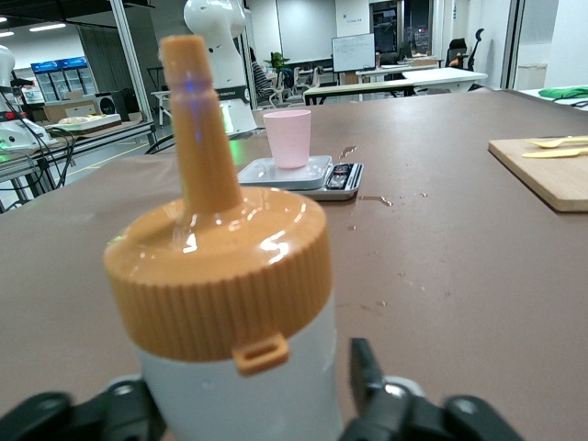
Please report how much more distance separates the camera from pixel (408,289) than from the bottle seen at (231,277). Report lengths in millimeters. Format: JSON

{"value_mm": 227}

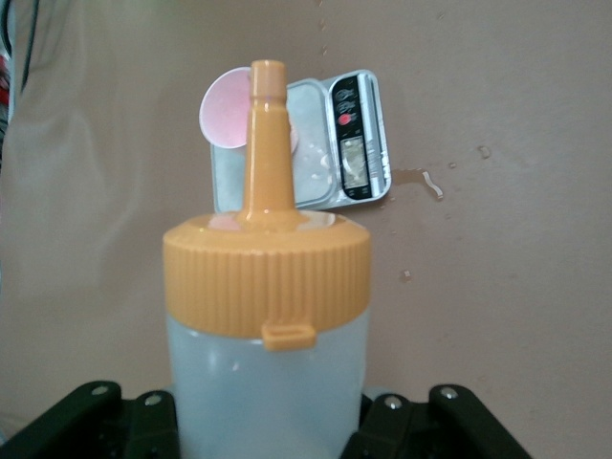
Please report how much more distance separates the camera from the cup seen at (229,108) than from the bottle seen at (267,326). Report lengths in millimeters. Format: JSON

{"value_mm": 265}

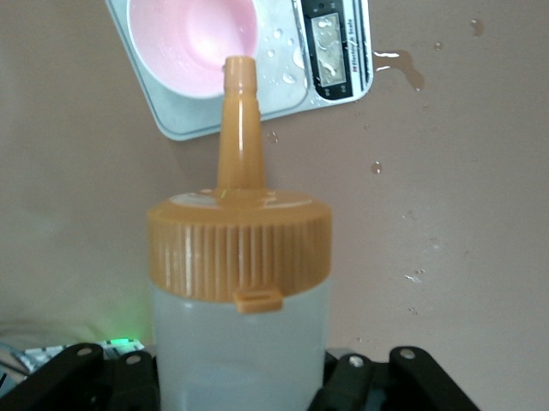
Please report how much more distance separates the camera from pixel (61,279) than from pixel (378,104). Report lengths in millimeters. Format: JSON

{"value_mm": 136}

